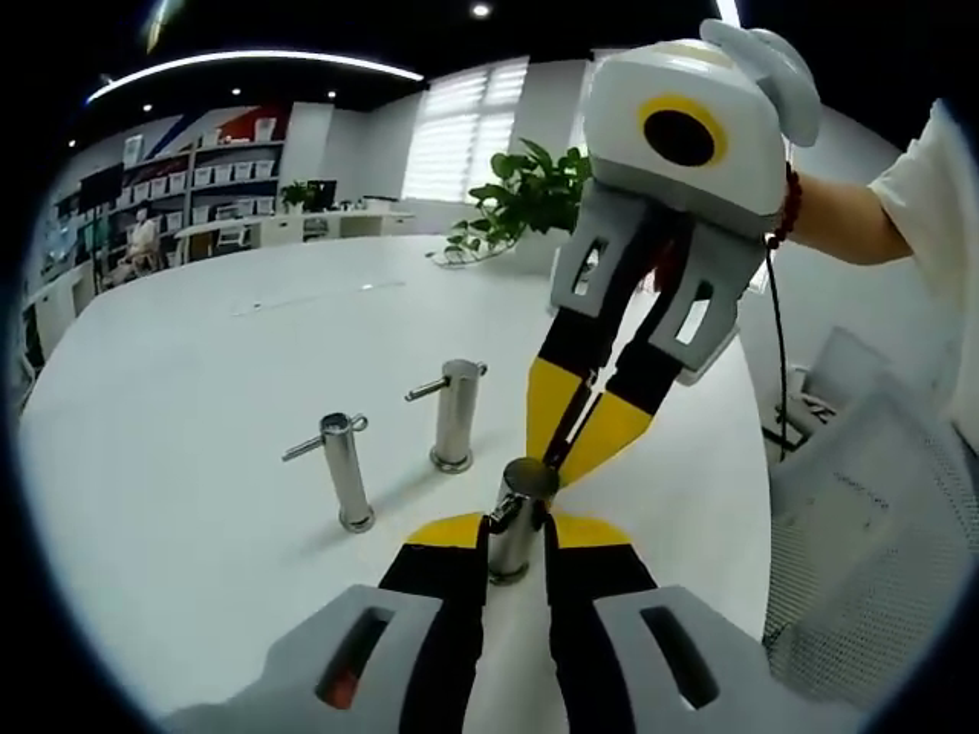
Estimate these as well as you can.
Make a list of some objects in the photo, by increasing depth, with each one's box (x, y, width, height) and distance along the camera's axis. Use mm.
green potted plant: [444, 139, 148, 136]; 692 mm
green potted plant: [281, 180, 30, 33]; 2213 mm
computer monitor: [307, 180, 30, 33]; 2553 mm
white window blind: [402, 58, 126, 144]; 2724 mm

